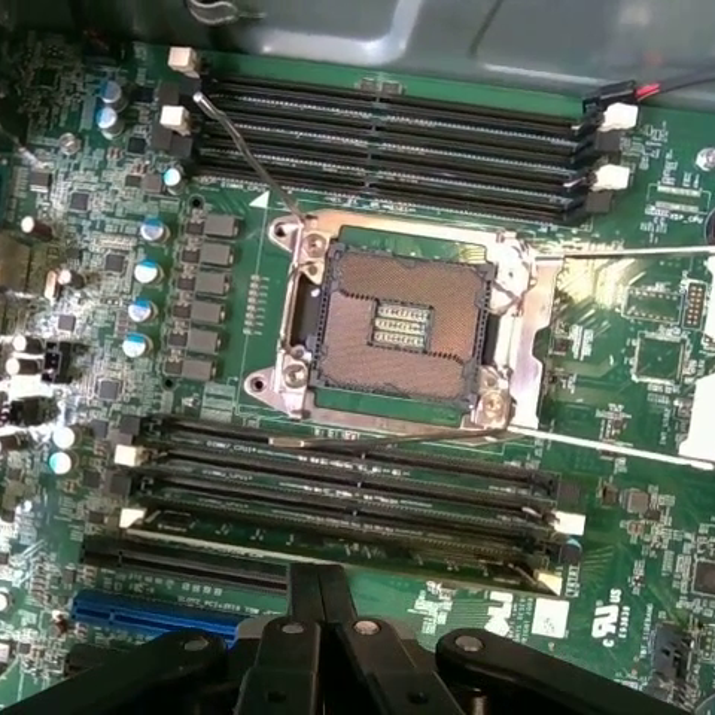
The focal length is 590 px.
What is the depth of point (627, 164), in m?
0.207
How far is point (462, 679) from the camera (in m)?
0.097
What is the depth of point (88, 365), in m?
0.215
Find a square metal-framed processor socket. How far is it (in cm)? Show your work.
Pixel: (401, 319)
Opposite edges: (284, 311), (533, 342)
Size in pixels = √((533 - 284)² + (342 - 311)²) = 251 px
True size ≈ 8.6 cm
Distance = focal length · true size / size in pixels = 590 · 8.6 / 251 = 20.2 cm
